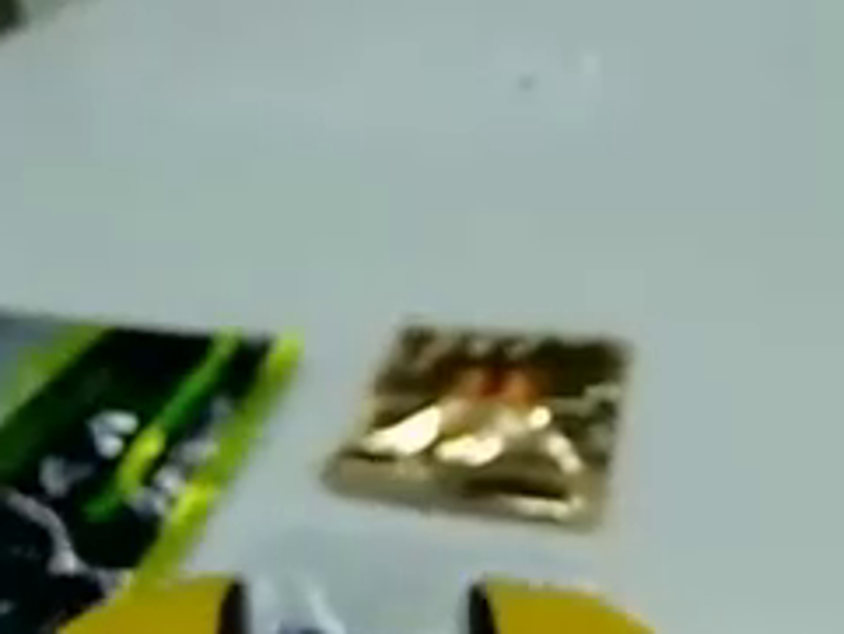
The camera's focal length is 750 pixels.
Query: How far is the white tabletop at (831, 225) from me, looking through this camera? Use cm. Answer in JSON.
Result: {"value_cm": 21.3}
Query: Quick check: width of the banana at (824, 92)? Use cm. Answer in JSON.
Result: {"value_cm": null}
